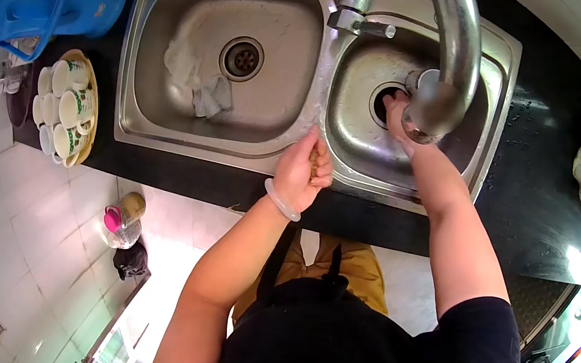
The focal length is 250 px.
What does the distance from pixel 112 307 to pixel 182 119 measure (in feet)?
6.383

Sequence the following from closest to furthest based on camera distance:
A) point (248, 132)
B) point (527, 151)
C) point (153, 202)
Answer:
point (527, 151), point (248, 132), point (153, 202)

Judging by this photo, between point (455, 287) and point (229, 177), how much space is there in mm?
393

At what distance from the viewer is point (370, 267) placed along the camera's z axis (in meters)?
0.560

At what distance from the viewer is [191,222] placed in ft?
4.824

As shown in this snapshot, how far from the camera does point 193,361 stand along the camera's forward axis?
20.1 centimetres

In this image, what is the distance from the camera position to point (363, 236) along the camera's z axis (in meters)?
0.455

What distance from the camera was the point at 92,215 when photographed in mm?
1334

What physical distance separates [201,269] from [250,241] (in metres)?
0.082

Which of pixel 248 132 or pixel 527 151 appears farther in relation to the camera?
pixel 248 132

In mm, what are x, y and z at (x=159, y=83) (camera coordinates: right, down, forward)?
(-327, -246, 539)

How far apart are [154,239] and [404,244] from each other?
164.1 centimetres

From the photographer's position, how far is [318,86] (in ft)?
1.260

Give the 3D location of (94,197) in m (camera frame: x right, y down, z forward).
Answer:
(-1.355, 0.074, 1.361)

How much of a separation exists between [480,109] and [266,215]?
44.9 cm

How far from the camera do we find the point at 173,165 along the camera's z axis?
470 mm

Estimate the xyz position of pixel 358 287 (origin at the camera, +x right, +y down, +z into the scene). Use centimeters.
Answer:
(14.4, 22.6, 49.6)

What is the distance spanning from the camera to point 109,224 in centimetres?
126.9

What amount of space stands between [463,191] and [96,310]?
230.1 centimetres

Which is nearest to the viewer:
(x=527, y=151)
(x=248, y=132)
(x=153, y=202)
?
(x=527, y=151)

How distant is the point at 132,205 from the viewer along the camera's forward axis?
1359mm
